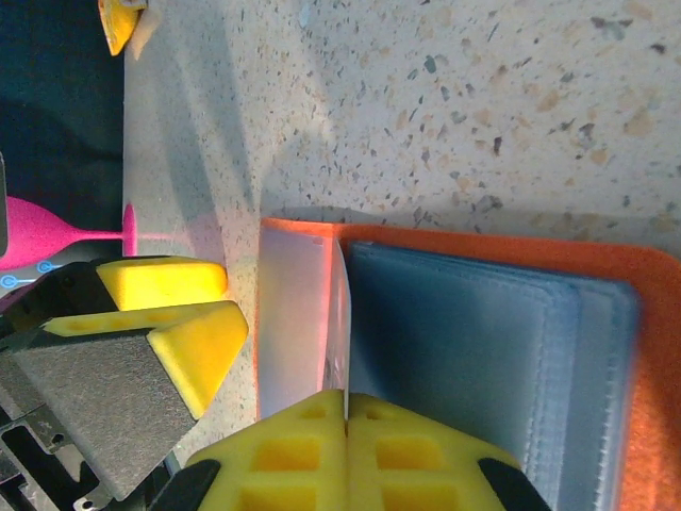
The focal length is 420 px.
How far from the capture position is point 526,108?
8.0cm

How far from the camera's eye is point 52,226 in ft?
1.425

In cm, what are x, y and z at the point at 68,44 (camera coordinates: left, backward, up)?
(34.6, -52.2, 27.3)

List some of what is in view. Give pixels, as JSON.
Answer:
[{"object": "credit card", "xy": [344, 319]}]

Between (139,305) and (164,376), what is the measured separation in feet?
0.304

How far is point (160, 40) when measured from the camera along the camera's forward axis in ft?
1.119

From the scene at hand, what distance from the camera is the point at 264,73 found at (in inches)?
6.98

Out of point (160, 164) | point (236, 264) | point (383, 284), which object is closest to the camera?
point (383, 284)

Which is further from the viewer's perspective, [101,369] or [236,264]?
[236,264]

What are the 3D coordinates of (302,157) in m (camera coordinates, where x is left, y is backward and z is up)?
(0.014, -0.151, 0.037)

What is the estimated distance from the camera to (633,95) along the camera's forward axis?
0.065m

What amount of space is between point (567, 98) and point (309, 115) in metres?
0.093

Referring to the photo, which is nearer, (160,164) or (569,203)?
(569,203)

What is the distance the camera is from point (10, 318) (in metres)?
0.151

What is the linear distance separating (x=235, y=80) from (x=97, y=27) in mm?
473

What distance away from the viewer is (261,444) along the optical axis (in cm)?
7.0

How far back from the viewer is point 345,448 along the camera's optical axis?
0.067 metres
